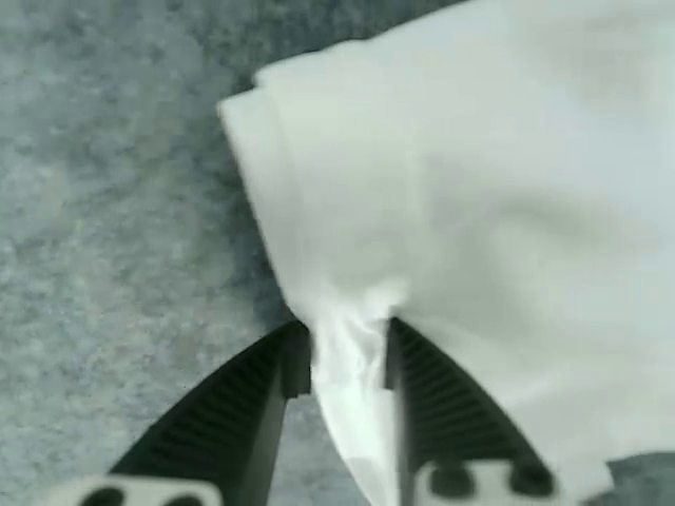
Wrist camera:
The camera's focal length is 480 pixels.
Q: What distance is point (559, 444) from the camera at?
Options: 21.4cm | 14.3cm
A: 14.3cm
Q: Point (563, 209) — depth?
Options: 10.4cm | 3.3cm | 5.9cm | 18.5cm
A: 10.4cm
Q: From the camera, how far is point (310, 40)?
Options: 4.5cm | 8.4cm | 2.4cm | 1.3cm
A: 8.4cm
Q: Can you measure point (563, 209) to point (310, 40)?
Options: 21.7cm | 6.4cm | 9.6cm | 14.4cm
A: 6.4cm
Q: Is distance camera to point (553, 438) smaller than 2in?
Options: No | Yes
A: No
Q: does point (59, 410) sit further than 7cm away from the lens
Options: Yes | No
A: Yes
